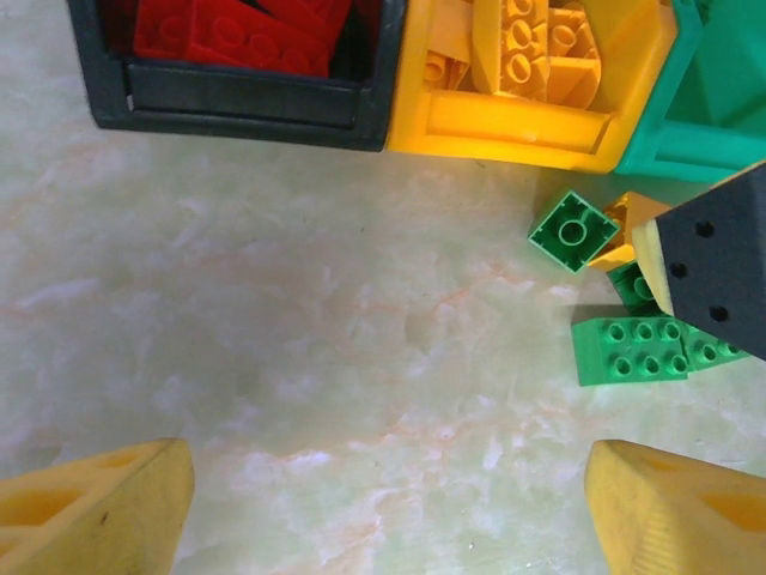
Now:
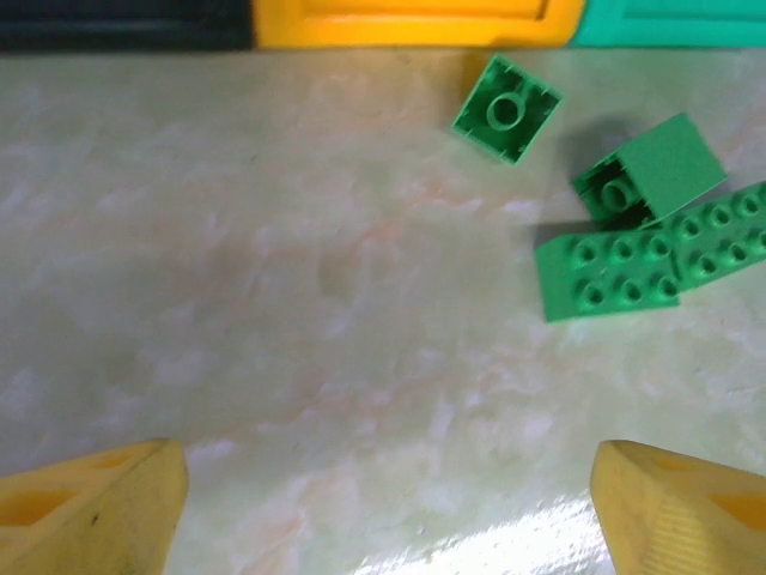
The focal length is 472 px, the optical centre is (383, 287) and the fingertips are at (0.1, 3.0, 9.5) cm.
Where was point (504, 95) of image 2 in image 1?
[574, 220]
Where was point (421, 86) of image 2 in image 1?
[492, 188]
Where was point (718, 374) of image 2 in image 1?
[714, 446]
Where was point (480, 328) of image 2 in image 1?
[527, 384]
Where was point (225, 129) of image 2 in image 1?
[342, 205]
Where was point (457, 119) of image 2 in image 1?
[534, 232]
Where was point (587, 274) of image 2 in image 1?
[616, 349]
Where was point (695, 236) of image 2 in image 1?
[700, 329]
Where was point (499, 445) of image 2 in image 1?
[536, 483]
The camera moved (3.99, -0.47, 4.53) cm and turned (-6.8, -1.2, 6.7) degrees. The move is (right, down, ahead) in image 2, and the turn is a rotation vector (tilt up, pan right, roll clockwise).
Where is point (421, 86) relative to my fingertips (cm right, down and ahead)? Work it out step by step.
Same point in image 1: (492, 188)
Lens distortion: small
Corrected for the turn = (492, 188) rotated by (6.8, 1.2, -6.7) degrees = (490, 114)
Parallax in x = 490 - 421 = 69 px
Pixels from centre = 490 - 383 = 107 px
Depth = (focal length · move right - pixels from centre · move ahead) / parallax = (472 · 3.99 - 107 · 4.53) / 69 = (1883.28 - 484.71) / 69 = 1398.57 / 69 = 20.3 cm
Right of the camera = (x - centre x) · depth / focal length = (421 - 383) · 20.3 / 472 = 1.6 cm
Down from the camera = (y - centre y) · depth / focal length = (86 - 287) · 20.3 / 472 = -8.6 cm
From the fingertips = (right, down, depth) - fingertips = (1.6, -8.6, 20.3) - (0.1, 3.0, 9.5) = (1.5, -11.6, 10.8) cm
Between the fingers? no
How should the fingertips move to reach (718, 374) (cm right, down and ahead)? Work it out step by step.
Same point in image 1: (714, 446)
Lens distortion: small
Corrected for the turn = (714, 446) rotated by (6.8, 1.2, -6.7) degrees = (733, 349)
Parallax in y = 349 - 374 = -25 px
Pixels from centre = 349 - 287 = 62 px
Depth = (focal length · move down - pixels from centre · move ahead) / parallax = (472 · (-0.47) - 62 · 4.53) / (-25) = (-221.84 - 280.86) / (-25) = -502.7 / (-25) = 20.1 cm
Right of the camera ≈ 14.5 cm
Down from the camera ≈ 3.8 cm
From the fingertips = (right, down, depth) - fingertips = (14.5, 3.8, 20.1) - (0.1, 3.0, 9.5) = (14.4, 0.8, 10.6) cm
Between the fingers? no
